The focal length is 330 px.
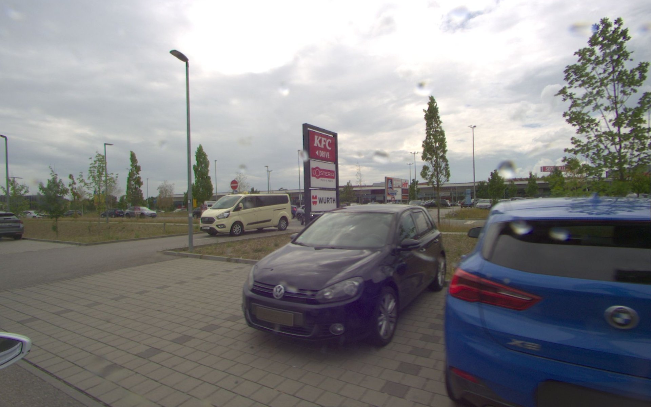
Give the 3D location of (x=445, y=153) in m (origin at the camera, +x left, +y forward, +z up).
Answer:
(-6.44, 17.98, 2.93)

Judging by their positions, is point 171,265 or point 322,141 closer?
point 171,265

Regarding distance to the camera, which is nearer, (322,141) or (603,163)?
(603,163)

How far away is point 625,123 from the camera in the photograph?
25.5 ft

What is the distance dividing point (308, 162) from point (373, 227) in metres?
7.31

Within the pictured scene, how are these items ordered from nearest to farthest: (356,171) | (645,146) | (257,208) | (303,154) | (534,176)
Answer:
1. (645,146)
2. (303,154)
3. (257,208)
4. (356,171)
5. (534,176)

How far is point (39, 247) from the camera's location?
12832mm

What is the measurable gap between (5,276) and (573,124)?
547 inches

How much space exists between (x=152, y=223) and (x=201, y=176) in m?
5.78

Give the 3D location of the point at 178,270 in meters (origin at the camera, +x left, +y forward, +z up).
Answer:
(3.49, 7.86, -1.38)

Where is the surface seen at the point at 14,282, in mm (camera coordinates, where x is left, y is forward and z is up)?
(6358, 6800, -1427)

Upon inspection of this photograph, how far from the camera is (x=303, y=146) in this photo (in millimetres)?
13230

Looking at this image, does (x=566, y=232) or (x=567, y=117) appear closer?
(x=566, y=232)

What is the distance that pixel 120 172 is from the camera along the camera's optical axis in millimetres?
23902

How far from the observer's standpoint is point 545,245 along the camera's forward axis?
2.02m

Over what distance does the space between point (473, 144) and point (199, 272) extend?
4195 centimetres

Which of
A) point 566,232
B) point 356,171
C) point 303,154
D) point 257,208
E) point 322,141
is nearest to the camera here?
point 566,232

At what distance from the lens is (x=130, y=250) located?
37.5 feet

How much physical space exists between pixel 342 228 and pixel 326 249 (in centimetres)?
153

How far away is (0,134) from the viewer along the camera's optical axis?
20396 millimetres

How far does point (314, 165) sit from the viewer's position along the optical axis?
13615 mm

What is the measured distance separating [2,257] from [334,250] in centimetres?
1216

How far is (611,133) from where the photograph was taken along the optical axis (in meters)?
8.81
